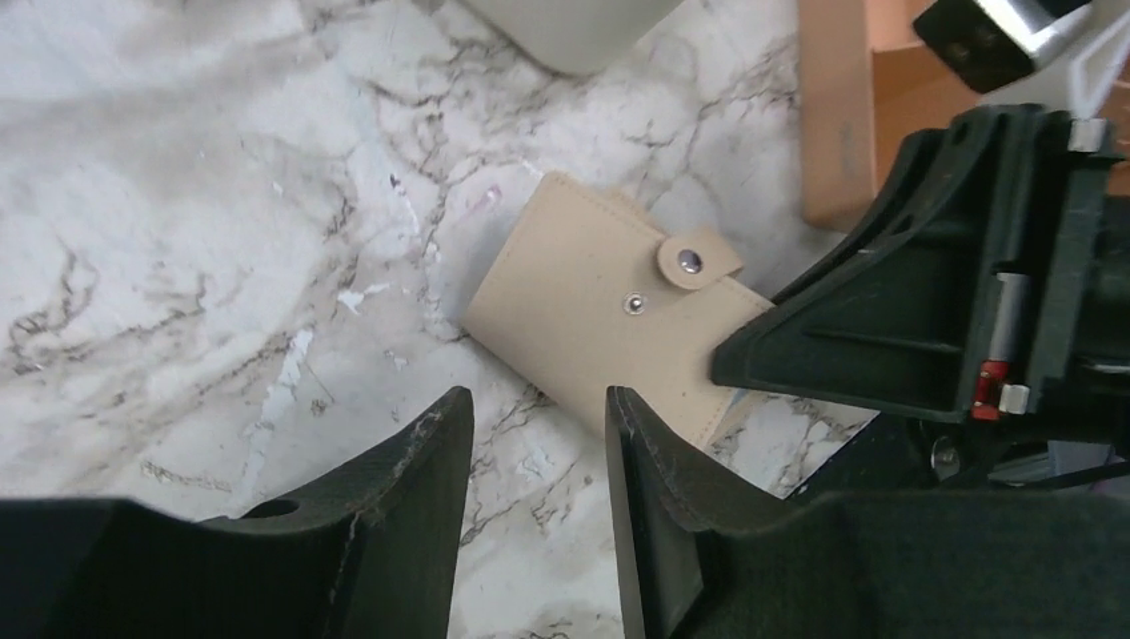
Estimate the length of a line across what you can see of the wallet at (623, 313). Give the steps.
Actual size ≈ 8.7 cm
Edges: (504, 245), (709, 362)
Size in the image = √((709 - 504)² + (362 - 245)²) = 236 px
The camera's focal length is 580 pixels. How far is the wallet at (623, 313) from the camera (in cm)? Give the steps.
Depth = focal length · actual size / size in the image = 580 · 8.7 / 236 = 21.4 cm
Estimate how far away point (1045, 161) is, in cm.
17.3
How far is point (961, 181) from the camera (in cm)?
17.9
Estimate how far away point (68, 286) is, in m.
0.16
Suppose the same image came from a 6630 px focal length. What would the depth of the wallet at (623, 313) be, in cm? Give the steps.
Depth = focal length · actual size / size in the image = 6630 · 8.7 / 236 = 244.4 cm
